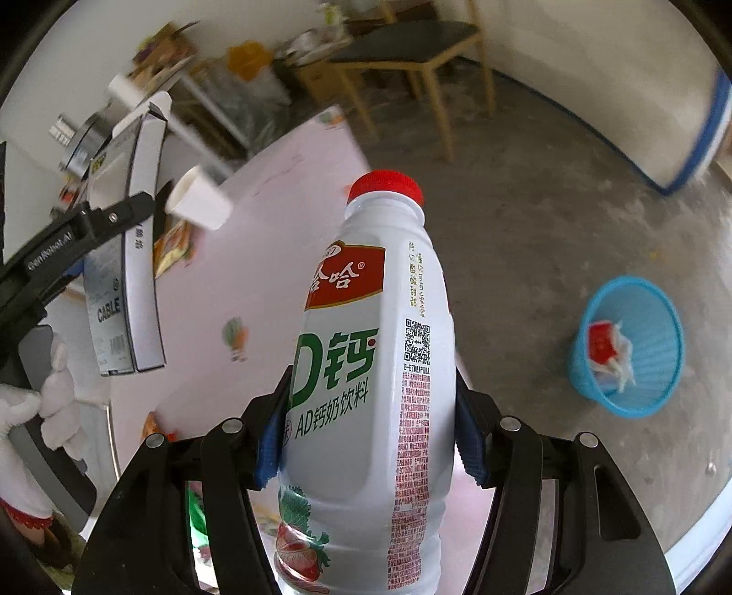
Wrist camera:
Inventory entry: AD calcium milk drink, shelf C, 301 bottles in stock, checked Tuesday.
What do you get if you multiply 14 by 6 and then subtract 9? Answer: 75
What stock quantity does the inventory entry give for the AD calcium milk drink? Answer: 301 bottles
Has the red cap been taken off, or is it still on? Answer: Still on
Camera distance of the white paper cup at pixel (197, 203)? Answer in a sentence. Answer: It's about 0.272 meters away.
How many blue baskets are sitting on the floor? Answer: One
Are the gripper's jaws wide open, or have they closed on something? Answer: The gripper is closed around a white bottle.
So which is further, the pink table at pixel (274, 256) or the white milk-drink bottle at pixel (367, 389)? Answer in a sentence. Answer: My answer is the pink table.
